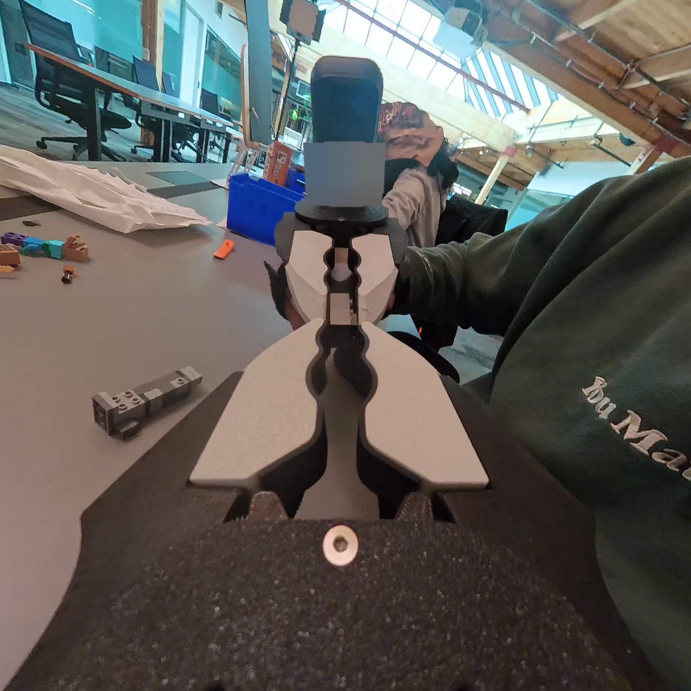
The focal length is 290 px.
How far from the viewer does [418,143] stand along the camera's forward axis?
2.787 feet

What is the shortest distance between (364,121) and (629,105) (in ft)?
20.946

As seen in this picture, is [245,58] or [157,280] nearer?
[157,280]

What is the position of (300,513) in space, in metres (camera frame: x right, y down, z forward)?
(-0.030, 0.112, 0.193)

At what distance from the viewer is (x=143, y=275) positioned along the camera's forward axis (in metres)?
0.352

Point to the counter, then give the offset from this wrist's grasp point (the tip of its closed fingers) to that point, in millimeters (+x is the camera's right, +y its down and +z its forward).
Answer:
(112, 317), offset (-219, -17, 131)

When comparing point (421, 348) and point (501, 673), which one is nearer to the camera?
point (501, 673)

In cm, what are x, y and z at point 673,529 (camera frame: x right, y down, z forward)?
(17.7, 9.9, 15.7)

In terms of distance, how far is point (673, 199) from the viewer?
22.7cm

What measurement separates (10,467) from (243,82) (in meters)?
1.017

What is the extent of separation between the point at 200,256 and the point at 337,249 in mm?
325

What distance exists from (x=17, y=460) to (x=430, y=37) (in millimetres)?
6963

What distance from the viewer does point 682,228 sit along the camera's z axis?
8.48 inches

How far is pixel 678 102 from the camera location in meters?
3.850

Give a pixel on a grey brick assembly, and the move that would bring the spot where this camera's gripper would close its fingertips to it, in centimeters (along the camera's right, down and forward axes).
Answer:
(144,398), offset (-13.8, 4.6, 5.6)

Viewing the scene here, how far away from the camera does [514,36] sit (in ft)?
12.212

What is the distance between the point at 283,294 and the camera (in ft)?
0.692

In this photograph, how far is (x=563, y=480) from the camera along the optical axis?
0.201 metres
